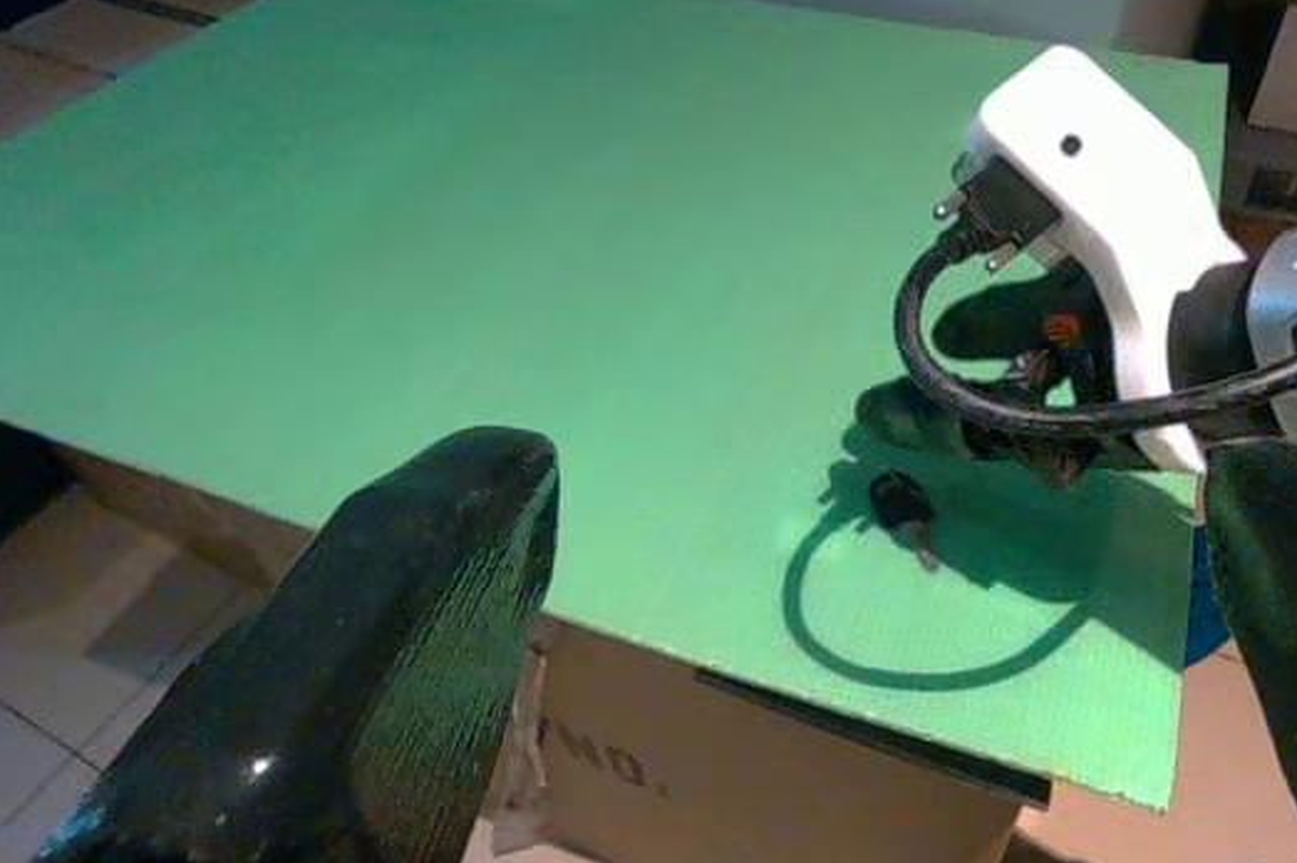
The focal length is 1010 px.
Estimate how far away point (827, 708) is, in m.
0.323
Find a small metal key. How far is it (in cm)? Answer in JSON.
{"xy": [898, 499], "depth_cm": 36.7}
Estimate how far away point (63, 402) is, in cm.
39.1
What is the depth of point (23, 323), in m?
0.420
